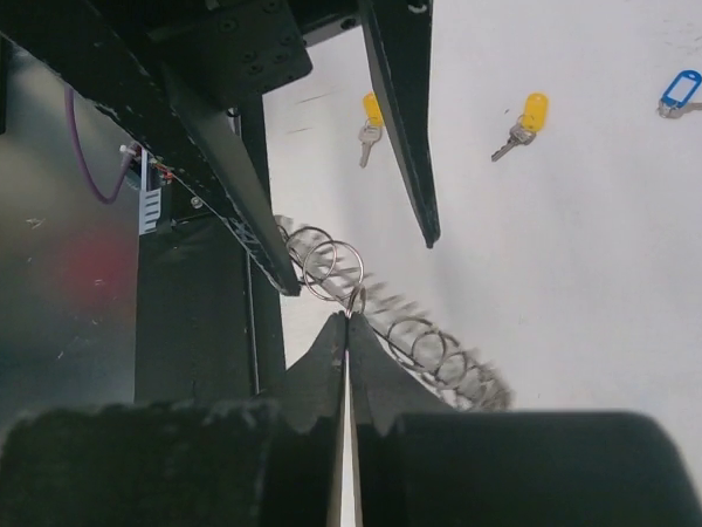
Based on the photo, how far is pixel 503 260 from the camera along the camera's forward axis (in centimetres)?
43.5

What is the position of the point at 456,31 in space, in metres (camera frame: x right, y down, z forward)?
(0.125, -0.273, 0.539)

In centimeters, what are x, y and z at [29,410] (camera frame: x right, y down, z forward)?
(-34.9, 16.0, 48.8)

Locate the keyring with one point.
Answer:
(438, 350)

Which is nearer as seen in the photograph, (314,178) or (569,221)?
(569,221)

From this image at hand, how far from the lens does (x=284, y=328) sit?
1.506 feet

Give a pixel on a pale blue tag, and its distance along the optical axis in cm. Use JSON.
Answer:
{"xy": [682, 89], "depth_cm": 45.0}

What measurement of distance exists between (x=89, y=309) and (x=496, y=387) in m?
0.445

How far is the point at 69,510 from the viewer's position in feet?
0.095

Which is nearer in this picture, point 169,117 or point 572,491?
point 572,491

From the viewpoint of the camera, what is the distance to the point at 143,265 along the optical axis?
517mm

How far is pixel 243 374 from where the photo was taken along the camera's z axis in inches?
17.74

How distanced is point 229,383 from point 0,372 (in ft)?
0.941

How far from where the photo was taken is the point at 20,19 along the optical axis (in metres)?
0.096

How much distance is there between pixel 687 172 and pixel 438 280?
25.3 cm

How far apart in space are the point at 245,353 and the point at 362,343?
0.366 m

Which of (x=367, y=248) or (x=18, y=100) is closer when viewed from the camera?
(x=367, y=248)

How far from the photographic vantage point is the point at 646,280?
0.402 metres

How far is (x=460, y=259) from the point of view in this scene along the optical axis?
1.458 ft
